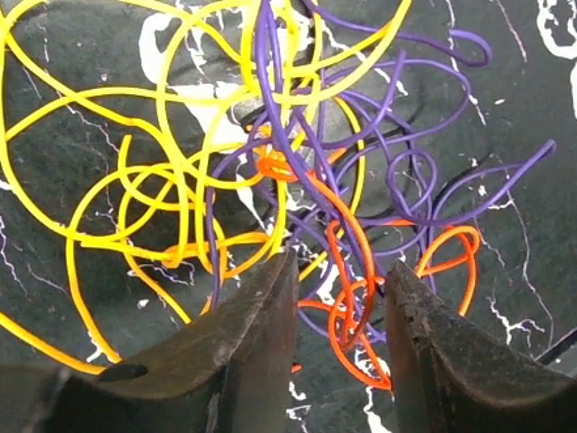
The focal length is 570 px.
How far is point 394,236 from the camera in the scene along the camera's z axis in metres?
0.217

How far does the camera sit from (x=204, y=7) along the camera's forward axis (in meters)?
0.167

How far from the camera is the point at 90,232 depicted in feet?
0.582

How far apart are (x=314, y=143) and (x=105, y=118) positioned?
63 mm

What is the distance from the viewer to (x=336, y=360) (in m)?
0.227

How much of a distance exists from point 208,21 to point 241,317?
10.3 cm

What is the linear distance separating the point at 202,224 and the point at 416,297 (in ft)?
0.303

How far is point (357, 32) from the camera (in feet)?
0.608

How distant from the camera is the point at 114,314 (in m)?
0.189

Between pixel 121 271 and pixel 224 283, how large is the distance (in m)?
0.034

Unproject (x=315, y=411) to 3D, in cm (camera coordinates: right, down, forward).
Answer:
(1.2, 7.9, 23.2)

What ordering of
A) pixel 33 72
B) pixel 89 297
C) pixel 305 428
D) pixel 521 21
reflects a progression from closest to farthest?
pixel 33 72 → pixel 89 297 → pixel 521 21 → pixel 305 428

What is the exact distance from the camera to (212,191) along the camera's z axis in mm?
183

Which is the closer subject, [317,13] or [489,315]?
[317,13]

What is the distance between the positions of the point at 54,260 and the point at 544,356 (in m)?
0.227

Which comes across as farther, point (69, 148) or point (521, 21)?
point (521, 21)

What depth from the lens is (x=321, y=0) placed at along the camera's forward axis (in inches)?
7.03

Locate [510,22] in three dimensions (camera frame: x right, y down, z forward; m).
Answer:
(0.084, -0.073, 0.205)

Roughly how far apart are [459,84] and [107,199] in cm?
12.9

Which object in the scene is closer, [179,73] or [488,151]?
[179,73]

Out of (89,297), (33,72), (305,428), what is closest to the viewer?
(33,72)

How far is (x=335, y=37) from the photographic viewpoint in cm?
18.4

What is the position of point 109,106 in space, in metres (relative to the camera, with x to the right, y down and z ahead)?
(-0.051, -0.032, 0.168)
